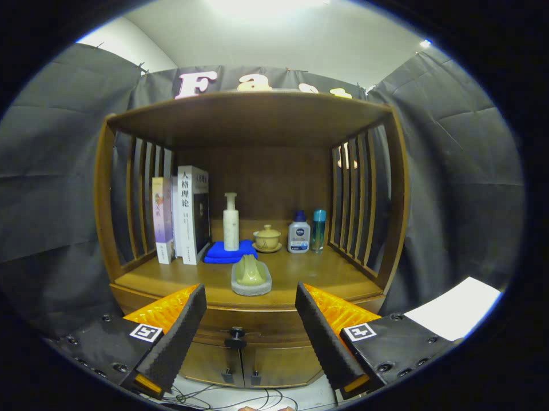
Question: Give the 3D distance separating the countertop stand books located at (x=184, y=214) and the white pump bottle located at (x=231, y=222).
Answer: 136 millimeters.

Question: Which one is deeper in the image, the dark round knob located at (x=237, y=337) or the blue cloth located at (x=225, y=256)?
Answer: The blue cloth.

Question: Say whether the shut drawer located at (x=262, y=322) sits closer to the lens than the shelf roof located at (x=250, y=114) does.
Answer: Yes.

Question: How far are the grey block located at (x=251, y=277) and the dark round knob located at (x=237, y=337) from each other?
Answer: 131 millimeters.

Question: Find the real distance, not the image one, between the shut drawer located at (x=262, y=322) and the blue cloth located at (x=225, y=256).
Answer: 223 millimeters.

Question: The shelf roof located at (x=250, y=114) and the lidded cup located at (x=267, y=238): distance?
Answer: 358 millimeters.

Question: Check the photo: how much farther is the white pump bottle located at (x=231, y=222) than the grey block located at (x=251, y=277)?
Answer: 195 millimeters.

